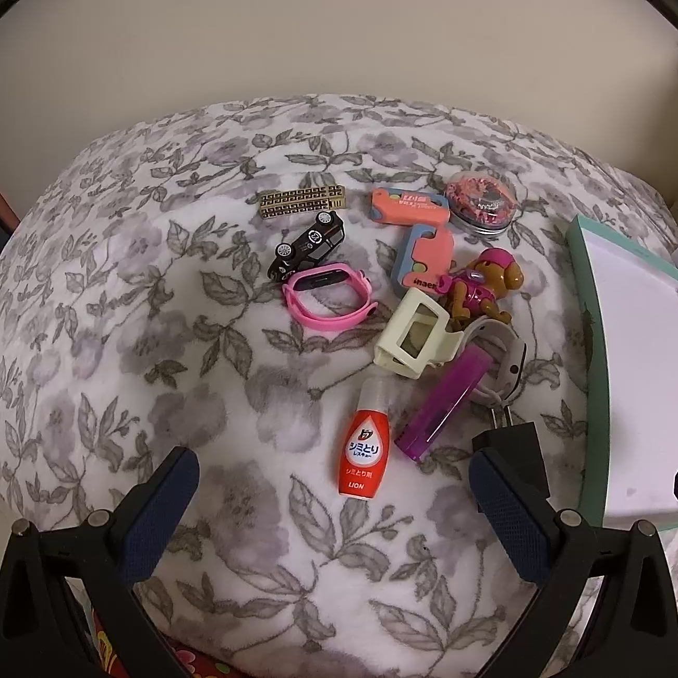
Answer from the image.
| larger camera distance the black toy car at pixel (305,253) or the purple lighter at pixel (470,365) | the black toy car |
